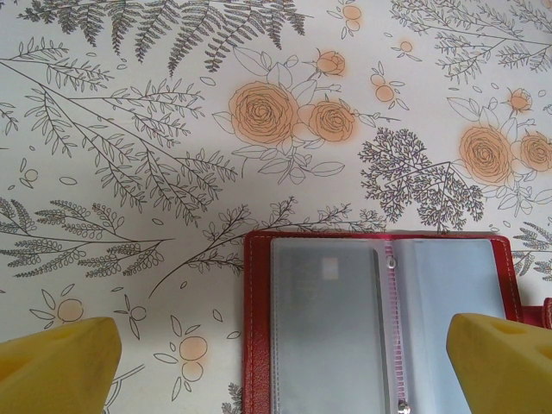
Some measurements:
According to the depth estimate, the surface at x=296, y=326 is 169 mm from the camera.
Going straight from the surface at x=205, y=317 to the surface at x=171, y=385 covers 33 mm.
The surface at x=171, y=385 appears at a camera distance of 152 mm.
